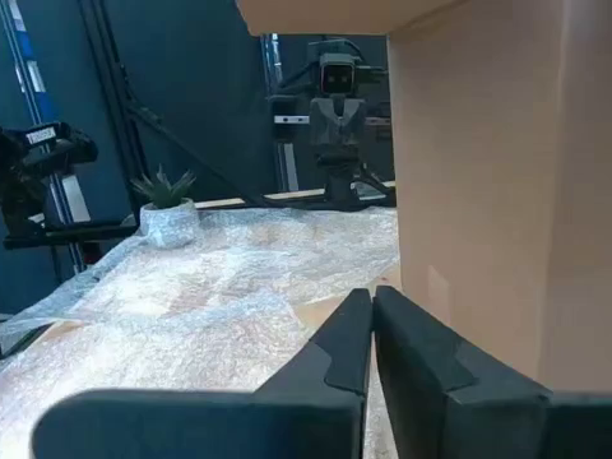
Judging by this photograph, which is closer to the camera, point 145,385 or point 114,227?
point 145,385

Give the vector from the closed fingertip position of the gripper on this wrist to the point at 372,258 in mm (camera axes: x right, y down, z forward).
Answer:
(71, 18, 425)

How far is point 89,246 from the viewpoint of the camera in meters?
0.816

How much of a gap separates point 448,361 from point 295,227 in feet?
1.998

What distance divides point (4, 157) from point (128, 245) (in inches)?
9.84

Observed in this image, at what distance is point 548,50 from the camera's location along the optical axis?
15.0cm

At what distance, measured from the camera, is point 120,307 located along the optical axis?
51.3 centimetres

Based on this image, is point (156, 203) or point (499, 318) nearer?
point (499, 318)

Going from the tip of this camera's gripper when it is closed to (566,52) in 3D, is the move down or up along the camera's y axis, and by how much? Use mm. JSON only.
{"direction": "up", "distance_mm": 82}

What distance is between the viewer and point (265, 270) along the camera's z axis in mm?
549

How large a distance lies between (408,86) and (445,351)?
269 mm

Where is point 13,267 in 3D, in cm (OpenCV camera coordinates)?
(-129.5, 16.7, 189.8)

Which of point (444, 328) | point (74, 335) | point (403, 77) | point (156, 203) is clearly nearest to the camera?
point (444, 328)

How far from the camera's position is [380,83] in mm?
575

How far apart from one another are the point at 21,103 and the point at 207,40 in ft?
2.577

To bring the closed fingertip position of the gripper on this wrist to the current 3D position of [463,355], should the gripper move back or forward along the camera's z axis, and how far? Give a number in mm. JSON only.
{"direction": "back", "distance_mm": 42}

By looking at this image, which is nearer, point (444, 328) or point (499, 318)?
point (444, 328)

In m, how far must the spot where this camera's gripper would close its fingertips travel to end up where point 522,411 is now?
0.070

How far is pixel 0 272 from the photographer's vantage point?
1.938 meters

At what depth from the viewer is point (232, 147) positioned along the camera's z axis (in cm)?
109.9

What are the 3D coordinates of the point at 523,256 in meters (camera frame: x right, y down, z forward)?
(0.103, 0.013, 0.189)

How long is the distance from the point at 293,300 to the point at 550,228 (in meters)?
0.336

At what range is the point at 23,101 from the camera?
1.395 m

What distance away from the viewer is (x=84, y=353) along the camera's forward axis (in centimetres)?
43.6

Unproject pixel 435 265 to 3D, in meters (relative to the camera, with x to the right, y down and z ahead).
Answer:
(0.098, 0.027, 0.308)

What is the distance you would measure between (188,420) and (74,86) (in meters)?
1.564

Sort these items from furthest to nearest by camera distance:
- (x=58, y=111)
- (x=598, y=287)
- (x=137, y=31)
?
(x=58, y=111) > (x=137, y=31) > (x=598, y=287)
